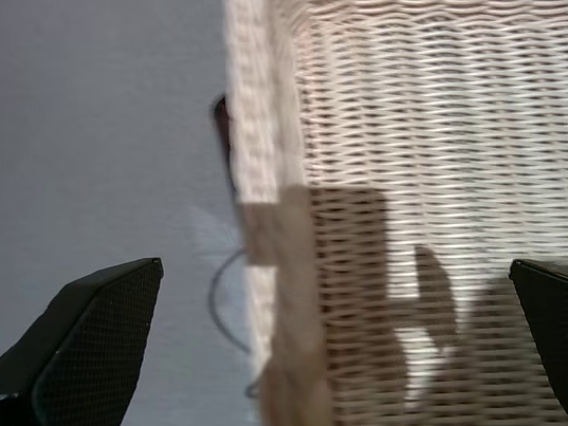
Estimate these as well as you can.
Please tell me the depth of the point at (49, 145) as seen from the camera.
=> 62.8 centimeters, roughly.
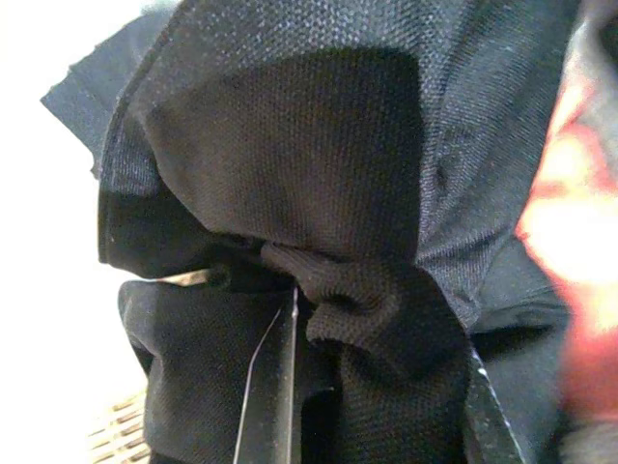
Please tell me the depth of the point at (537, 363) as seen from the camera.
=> 17.5 centimeters, roughly.
